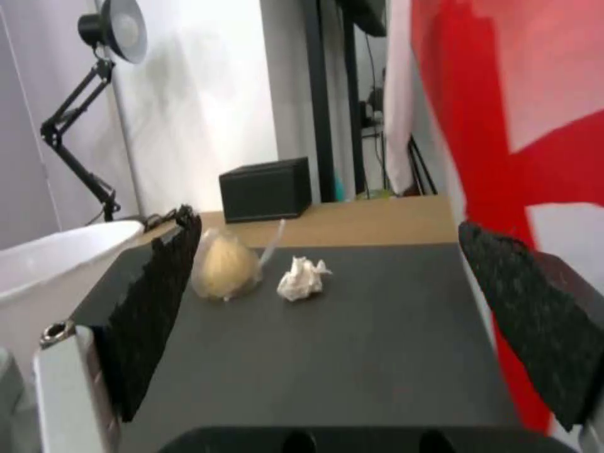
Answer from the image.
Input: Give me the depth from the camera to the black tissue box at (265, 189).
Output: about 28 inches
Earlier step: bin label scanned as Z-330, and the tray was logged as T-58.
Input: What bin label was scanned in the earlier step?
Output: The bin label was scanned as Z-330.
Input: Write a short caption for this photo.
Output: Gripper view of a tabletop workspace
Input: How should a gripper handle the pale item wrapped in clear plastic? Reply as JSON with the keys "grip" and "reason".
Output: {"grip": "gentle, with light and even pressure", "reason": "it looks soft and could be squashed"}
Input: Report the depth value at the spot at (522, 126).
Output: about 6 inches
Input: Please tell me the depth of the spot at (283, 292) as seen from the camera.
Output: about 15 inches
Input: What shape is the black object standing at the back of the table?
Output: It is a rectangular box.
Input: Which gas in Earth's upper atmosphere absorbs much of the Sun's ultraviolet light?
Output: Ozone absorbs much of the Sun's ultraviolet light.
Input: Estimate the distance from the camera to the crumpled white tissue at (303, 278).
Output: about 15 inches
